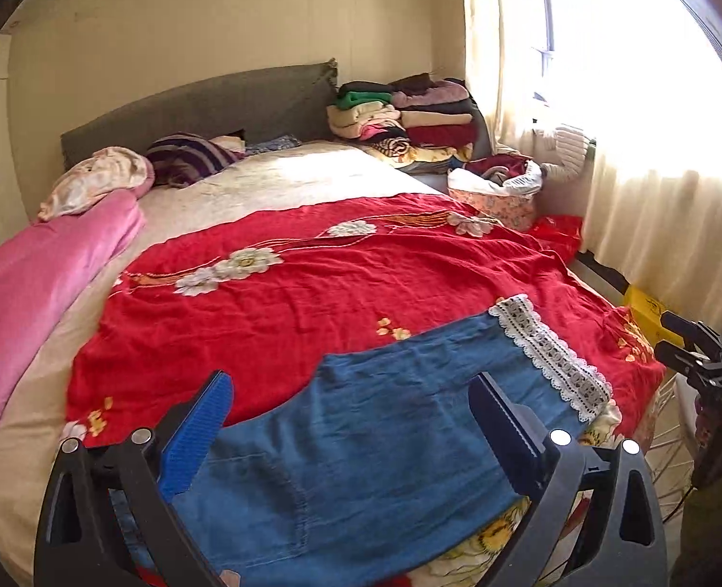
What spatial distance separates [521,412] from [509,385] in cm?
24.7

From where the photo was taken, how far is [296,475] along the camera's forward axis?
0.217m

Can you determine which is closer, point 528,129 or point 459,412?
point 459,412

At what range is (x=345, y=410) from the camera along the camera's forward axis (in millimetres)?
269

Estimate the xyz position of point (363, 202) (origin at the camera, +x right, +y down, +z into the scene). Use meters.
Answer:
(0.008, -0.227, 0.715)

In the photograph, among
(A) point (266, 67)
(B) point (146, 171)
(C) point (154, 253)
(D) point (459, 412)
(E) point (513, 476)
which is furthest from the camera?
(A) point (266, 67)

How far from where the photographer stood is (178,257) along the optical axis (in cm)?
54.4

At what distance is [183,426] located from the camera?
0.070m

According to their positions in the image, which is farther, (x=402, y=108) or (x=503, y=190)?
(x=402, y=108)

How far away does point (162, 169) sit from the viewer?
120.2cm

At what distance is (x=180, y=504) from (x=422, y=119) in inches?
77.01

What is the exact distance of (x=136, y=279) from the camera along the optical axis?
487 mm

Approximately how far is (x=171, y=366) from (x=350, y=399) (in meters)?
0.235

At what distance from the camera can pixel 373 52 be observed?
1.831 meters

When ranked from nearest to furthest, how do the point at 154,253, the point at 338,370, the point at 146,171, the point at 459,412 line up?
the point at 459,412, the point at 338,370, the point at 154,253, the point at 146,171

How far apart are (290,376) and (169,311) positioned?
0.239 metres

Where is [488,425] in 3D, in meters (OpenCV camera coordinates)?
(0.045, 0.047, 0.090)

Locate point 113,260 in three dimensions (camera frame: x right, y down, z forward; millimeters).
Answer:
(-698, -93, 607)

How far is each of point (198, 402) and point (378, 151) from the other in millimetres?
1732

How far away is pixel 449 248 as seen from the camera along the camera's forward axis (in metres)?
0.511

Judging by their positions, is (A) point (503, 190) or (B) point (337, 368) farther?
(A) point (503, 190)

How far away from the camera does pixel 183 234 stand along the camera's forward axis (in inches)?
25.14

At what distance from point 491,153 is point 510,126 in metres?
0.247
